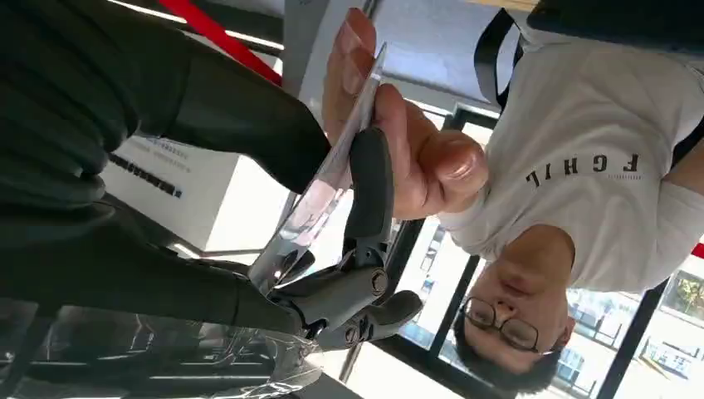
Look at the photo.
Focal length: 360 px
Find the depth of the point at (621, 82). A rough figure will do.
26 inches.
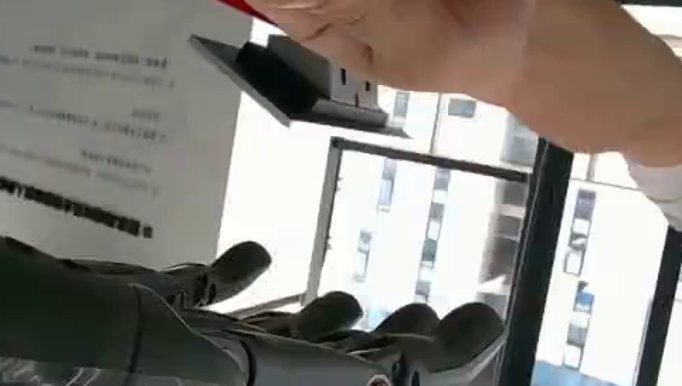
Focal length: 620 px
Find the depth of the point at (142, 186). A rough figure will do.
135 inches.
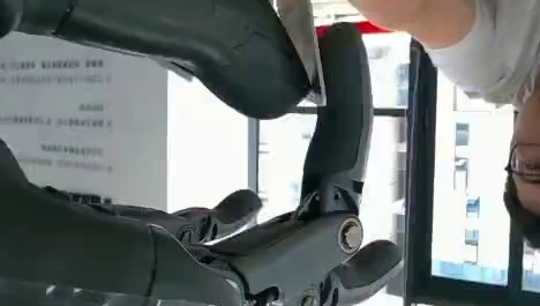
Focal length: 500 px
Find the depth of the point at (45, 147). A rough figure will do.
145 inches.
